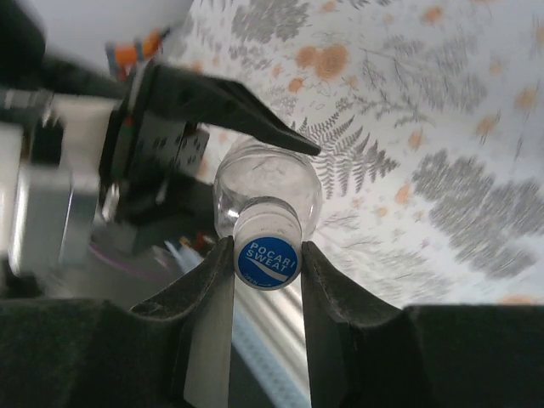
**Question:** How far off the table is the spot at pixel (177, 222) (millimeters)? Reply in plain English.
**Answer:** Its height is 231mm.

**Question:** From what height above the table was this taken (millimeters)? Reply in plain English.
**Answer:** The camera is at 350mm.

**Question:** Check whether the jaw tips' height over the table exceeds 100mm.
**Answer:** yes

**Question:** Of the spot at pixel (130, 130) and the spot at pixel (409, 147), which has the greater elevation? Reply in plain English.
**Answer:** It's the spot at pixel (130, 130).

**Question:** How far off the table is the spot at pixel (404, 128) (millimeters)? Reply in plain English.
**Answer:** Its height is 0mm.

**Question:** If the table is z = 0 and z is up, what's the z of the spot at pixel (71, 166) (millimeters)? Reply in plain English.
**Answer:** It's 305mm up.

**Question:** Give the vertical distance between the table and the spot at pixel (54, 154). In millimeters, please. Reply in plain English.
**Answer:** Its height is 311mm.

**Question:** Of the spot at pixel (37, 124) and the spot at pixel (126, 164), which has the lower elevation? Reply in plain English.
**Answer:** It's the spot at pixel (126, 164).

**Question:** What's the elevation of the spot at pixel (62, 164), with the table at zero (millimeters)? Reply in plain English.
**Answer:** It's 308mm up.

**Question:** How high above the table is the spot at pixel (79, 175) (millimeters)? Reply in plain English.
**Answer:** It's 304mm up.

